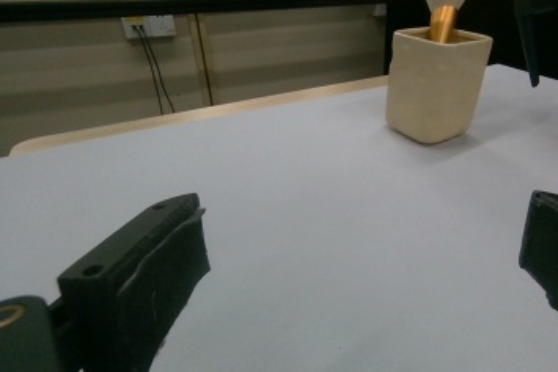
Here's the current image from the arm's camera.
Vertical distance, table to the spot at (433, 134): 17 millimetres.
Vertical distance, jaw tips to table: 111 millimetres.
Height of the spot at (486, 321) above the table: 0 millimetres.
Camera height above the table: 182 millimetres.
